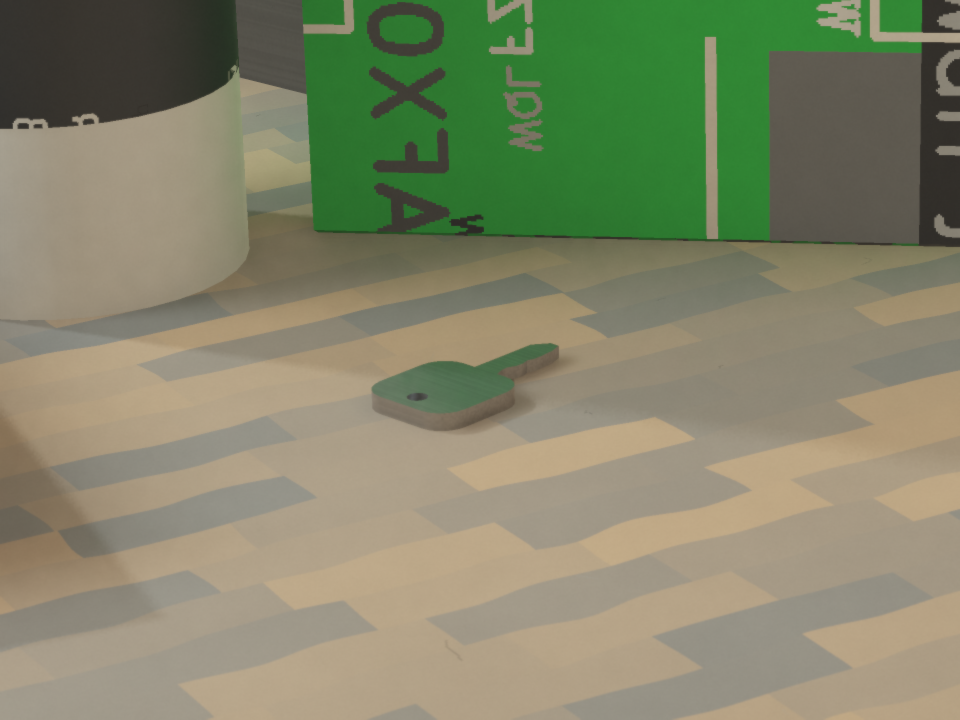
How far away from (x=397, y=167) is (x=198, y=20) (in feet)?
0.202

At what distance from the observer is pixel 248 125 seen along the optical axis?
844mm

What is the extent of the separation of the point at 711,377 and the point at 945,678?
13.3cm

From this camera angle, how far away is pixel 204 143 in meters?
0.732

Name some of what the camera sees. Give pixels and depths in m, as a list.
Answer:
- key [457, 389]: 0.675 m

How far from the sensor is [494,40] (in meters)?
0.749

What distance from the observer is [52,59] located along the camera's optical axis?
2.322ft

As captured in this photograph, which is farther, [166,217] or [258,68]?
[258,68]

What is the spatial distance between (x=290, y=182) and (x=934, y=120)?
0.149m

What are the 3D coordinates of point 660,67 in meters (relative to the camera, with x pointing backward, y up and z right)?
(-0.746, 0.060, 0.037)

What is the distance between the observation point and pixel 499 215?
0.763 metres

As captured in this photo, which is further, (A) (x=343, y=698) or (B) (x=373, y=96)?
(B) (x=373, y=96)

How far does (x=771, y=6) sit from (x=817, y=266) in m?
0.054

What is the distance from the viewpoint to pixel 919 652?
0.573 metres

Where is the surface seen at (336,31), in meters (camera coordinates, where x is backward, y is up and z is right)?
(-0.754, 0.068, -0.030)

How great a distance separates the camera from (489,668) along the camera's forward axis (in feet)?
1.880

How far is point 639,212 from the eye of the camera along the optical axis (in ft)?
2.486

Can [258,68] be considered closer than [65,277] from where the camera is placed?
No
